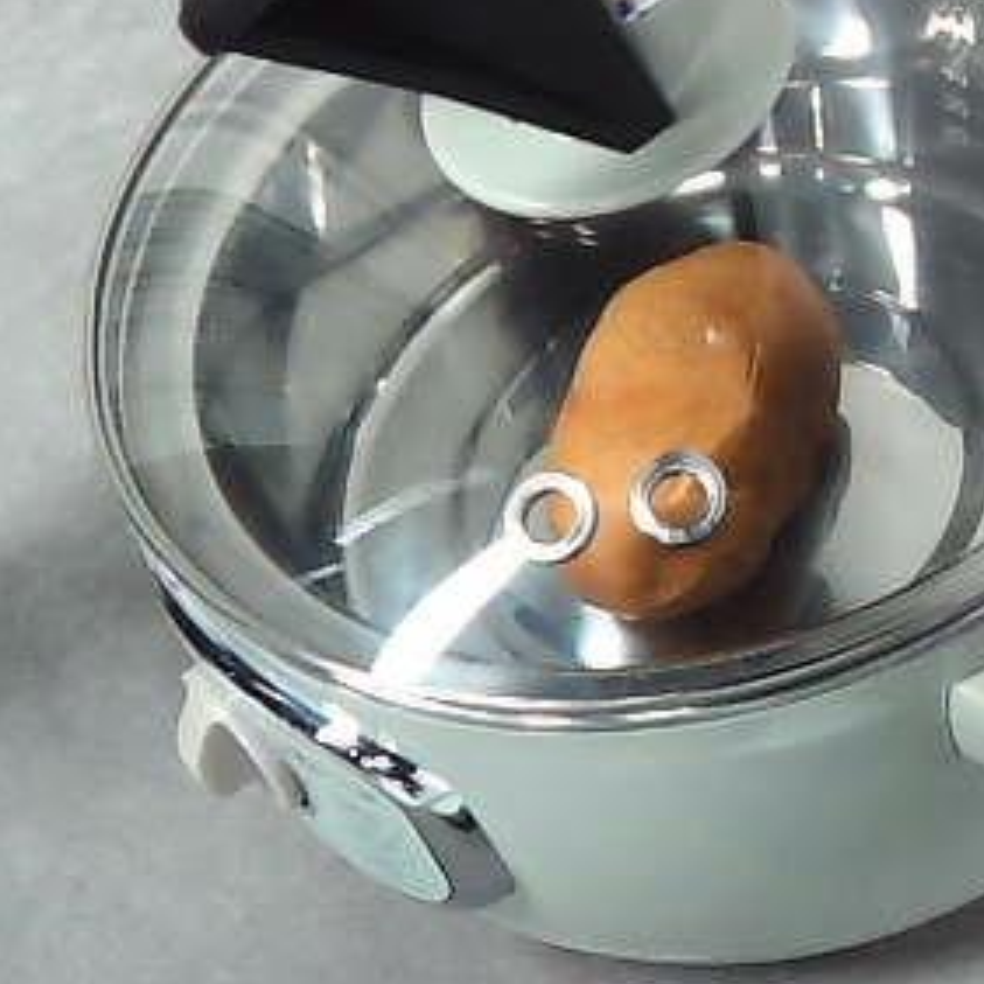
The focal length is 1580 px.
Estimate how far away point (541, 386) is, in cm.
43.1
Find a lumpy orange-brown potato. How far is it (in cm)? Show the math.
Position in the image: (716, 355)
Edge pixels: (623, 615), (765, 246)
Apparent size = sqrt((765 - 623)^2 + (615 - 246)^2) = 395 px
Real size: about 8.9 cm
Distance = focal length * real size / apparent size = 1580 * 8.9 / 395 = 35.6 cm
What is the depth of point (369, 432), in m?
0.429
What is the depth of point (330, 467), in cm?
41.7
